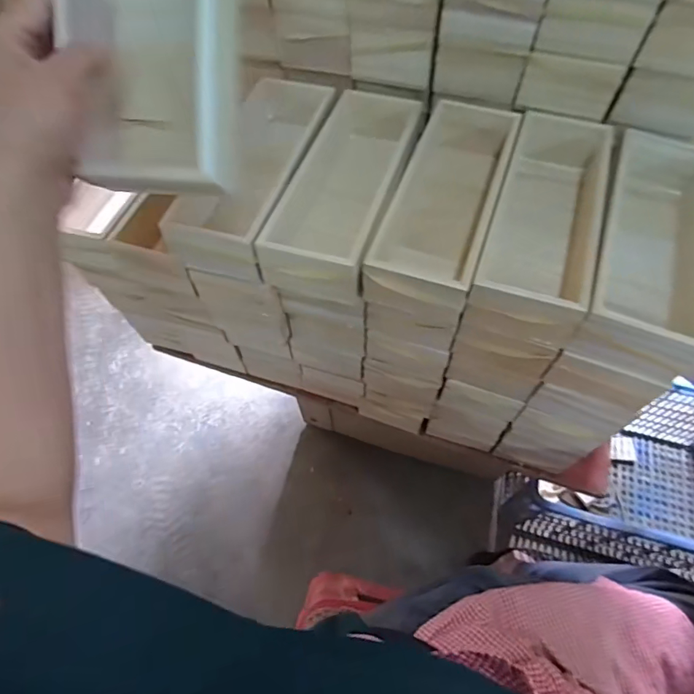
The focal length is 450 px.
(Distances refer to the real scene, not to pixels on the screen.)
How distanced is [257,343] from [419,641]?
1.364 feet

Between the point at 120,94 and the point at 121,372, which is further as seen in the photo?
the point at 121,372

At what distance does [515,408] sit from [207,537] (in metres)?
0.828

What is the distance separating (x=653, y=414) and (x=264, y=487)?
38.78 inches

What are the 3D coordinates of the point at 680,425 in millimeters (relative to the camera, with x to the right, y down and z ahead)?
(818, 192, 1104)

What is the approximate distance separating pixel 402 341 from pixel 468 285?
0.140 meters

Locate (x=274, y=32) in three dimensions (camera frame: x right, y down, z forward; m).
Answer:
(-0.092, -0.400, 0.571)

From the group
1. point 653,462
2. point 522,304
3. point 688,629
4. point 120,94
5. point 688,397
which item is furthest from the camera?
point 653,462

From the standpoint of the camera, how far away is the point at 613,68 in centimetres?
48.0

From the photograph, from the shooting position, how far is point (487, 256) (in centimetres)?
43.3

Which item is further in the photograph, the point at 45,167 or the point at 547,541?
the point at 547,541

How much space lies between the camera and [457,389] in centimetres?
57.7

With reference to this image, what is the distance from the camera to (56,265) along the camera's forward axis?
0.989 feet

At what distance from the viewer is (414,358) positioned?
558 millimetres

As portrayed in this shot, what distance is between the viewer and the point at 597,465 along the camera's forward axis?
681mm

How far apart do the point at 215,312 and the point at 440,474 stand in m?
0.749

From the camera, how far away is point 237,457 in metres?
1.183

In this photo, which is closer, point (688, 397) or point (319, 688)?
point (319, 688)

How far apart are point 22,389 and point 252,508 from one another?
924 millimetres

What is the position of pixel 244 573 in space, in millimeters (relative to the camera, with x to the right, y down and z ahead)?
(-224, 498, 986)

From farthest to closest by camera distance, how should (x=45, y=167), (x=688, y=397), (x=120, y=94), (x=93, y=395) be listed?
(x=93, y=395)
(x=688, y=397)
(x=120, y=94)
(x=45, y=167)

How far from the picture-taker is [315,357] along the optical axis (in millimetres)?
629

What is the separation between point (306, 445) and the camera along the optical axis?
1.189 metres
